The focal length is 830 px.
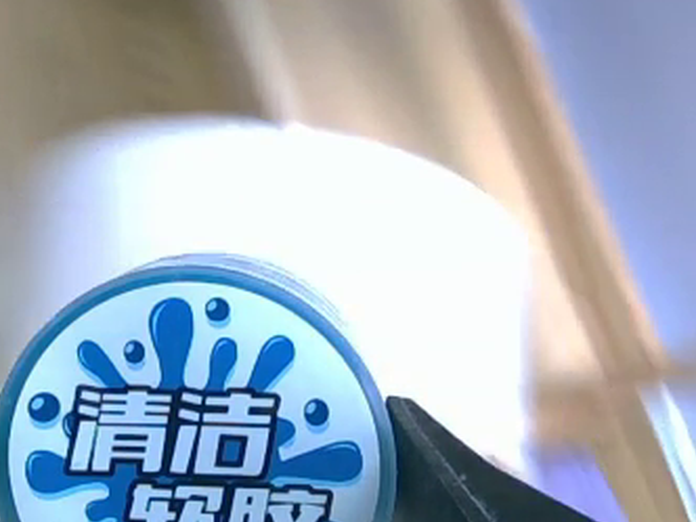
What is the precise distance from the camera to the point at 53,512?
0.118 meters

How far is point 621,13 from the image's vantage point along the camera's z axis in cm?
66.4

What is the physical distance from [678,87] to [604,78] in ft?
0.207

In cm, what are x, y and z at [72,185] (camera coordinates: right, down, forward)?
(-10.4, -2.9, 30.3)

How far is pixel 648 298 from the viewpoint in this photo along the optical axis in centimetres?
68.9

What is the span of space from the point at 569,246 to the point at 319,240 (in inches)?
16.11

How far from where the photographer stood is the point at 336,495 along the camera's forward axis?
12.3 centimetres

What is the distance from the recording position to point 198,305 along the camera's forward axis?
0.121 m

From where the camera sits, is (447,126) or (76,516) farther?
(447,126)

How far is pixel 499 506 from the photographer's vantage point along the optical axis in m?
0.095

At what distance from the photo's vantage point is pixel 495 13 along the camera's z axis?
67.6 cm

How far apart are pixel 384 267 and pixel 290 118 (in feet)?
0.886

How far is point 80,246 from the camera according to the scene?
0.290 metres

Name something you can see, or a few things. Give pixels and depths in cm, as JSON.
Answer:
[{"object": "round tin", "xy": [191, 464], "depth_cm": 12.1}]

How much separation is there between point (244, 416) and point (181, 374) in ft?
0.037

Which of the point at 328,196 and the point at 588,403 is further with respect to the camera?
the point at 588,403

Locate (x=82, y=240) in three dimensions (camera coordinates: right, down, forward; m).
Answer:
(-0.096, -0.008, 0.291)
